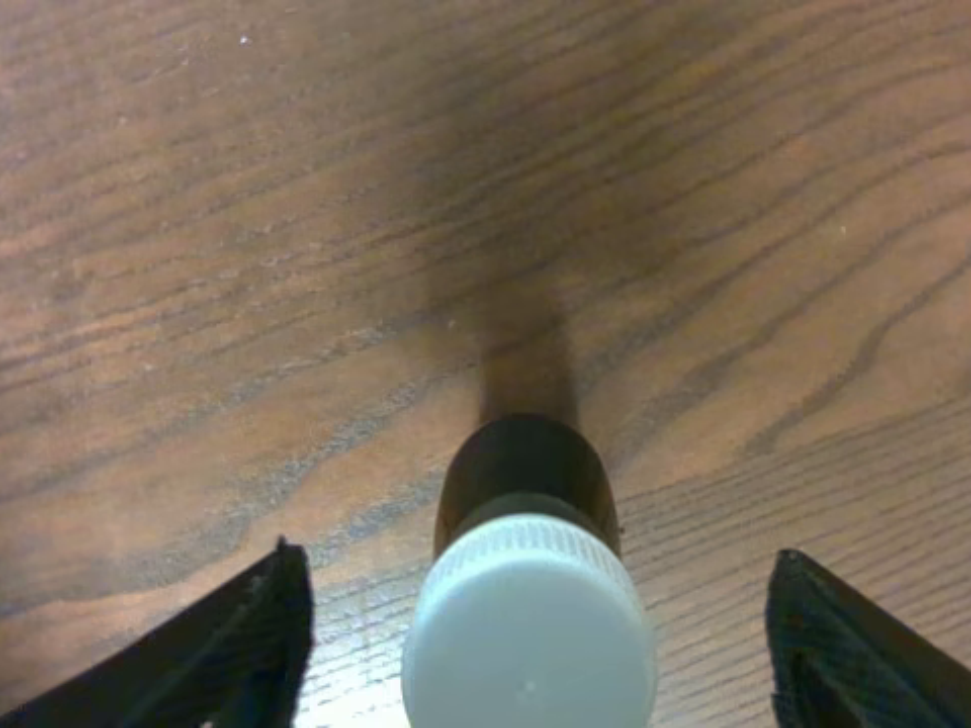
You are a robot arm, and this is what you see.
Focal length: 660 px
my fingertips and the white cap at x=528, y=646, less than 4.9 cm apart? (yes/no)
yes

